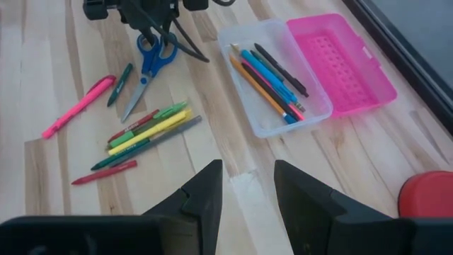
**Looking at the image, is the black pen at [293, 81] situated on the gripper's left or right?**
right

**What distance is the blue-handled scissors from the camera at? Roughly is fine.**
about 16 in

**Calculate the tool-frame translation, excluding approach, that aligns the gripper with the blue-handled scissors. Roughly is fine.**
5 in to the left, 1 in up

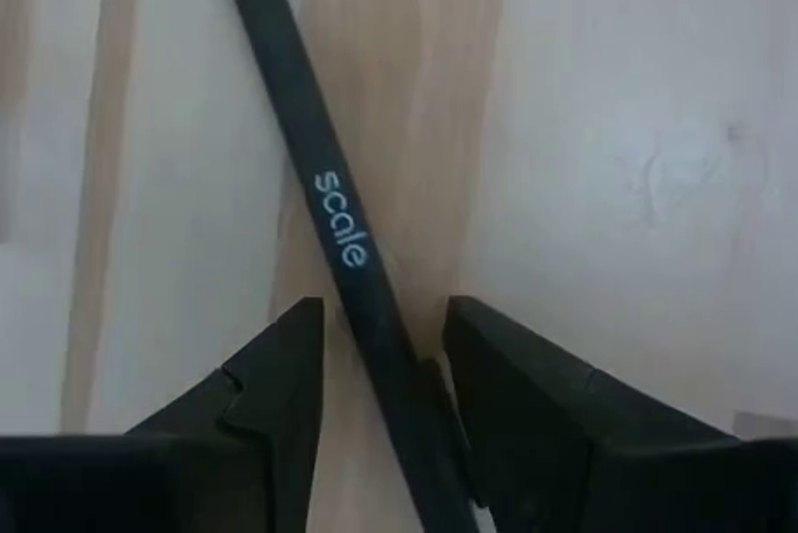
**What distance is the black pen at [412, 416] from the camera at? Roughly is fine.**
about 4 in

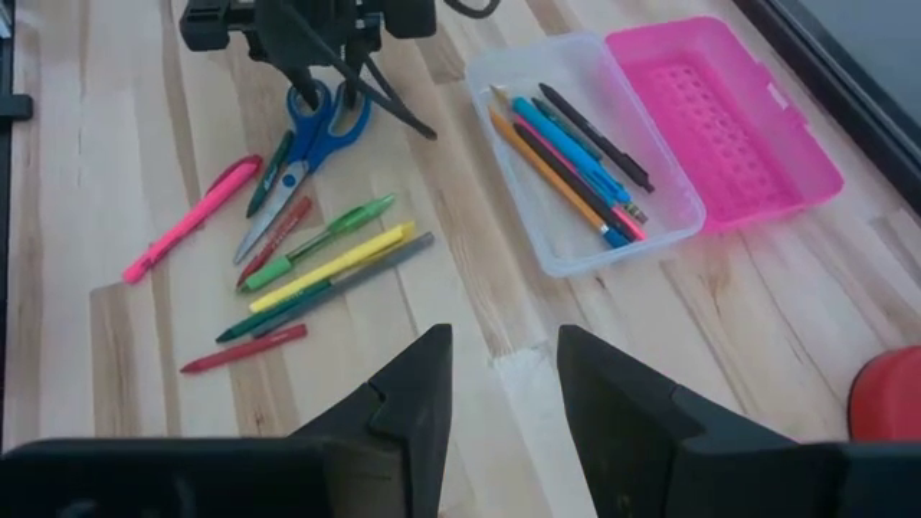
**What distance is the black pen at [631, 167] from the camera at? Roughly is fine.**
about 16 in

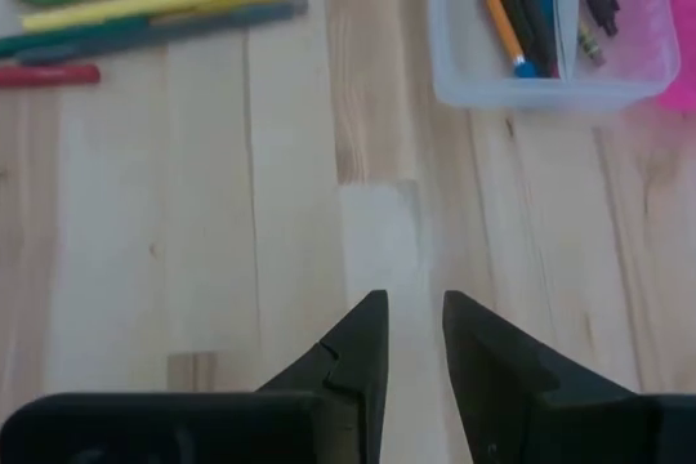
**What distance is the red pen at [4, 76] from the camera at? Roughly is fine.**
about 8 in

